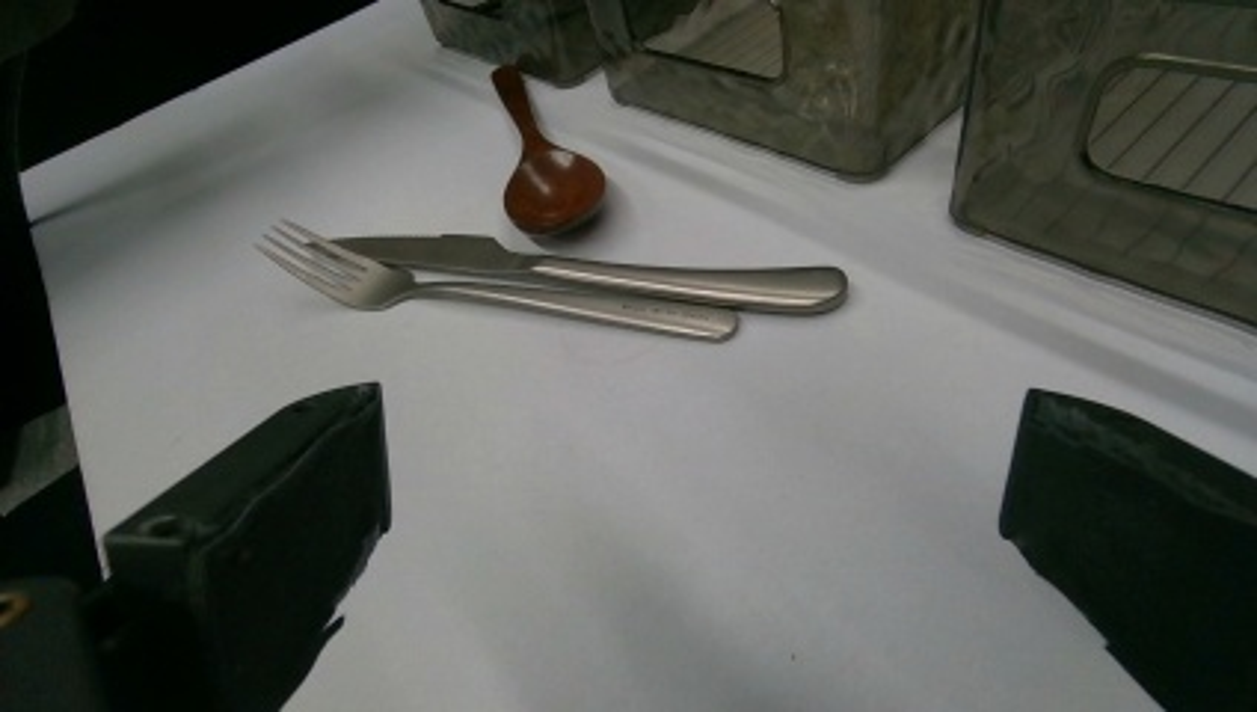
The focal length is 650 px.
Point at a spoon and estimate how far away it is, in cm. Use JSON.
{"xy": [555, 185], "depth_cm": 24.5}
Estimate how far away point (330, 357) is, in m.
0.240
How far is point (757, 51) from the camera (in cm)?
31.3
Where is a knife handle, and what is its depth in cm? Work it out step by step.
Location: (787, 289)
Opposite edges: (564, 280), (845, 292)
Size in pixels = √((845 - 564)² + (292 - 280)²) = 281 px
Real size ≈ 9.5 cm
Distance = focal length × real size / size in pixels = 650 × 9.5 / 281 = 22.0 cm
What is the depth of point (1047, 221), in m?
0.184
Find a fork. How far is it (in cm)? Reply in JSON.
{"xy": [369, 286], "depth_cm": 25.7}
